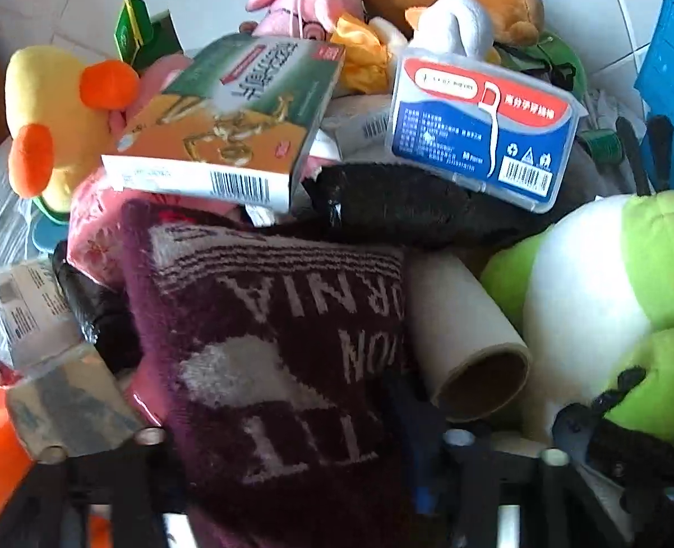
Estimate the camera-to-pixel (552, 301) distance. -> 12.4 cm
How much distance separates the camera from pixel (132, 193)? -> 14.2 cm
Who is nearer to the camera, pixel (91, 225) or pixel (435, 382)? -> Pixel (435, 382)
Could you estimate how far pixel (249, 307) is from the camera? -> 9.1 cm
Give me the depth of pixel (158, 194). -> 12.9 cm
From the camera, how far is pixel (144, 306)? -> 8.1 cm
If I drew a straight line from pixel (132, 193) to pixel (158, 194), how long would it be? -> 2.8 cm
